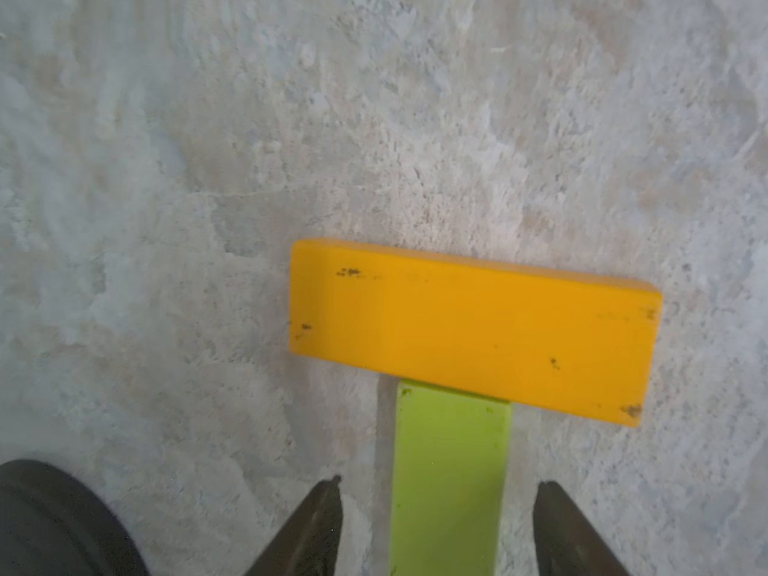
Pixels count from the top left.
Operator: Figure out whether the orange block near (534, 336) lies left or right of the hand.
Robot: right
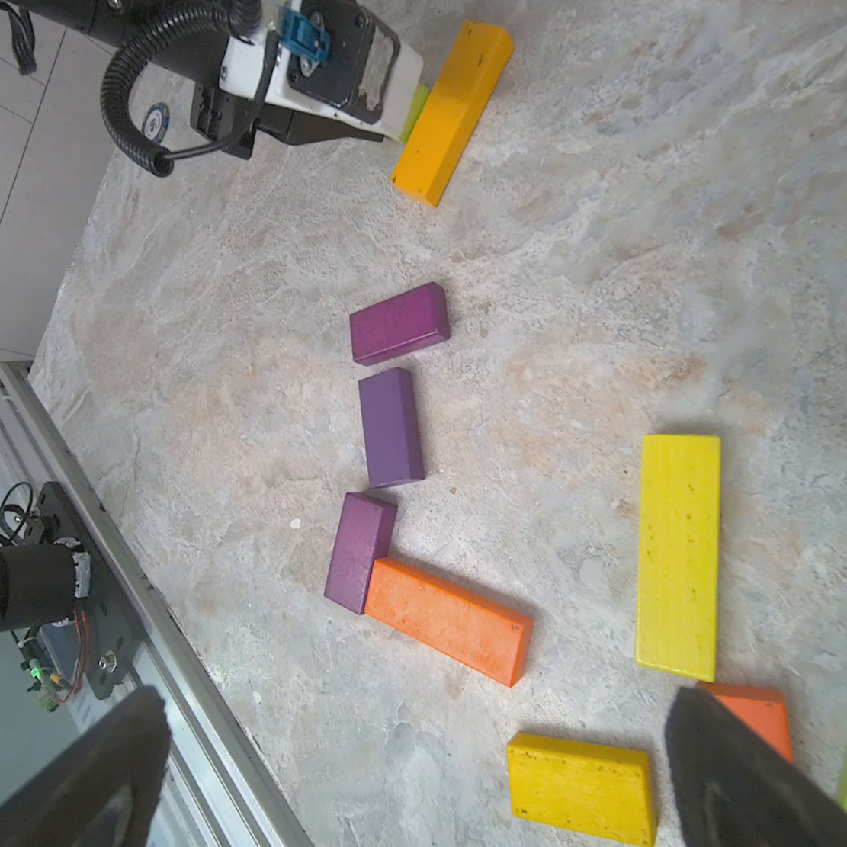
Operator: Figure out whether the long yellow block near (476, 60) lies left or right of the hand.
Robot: right
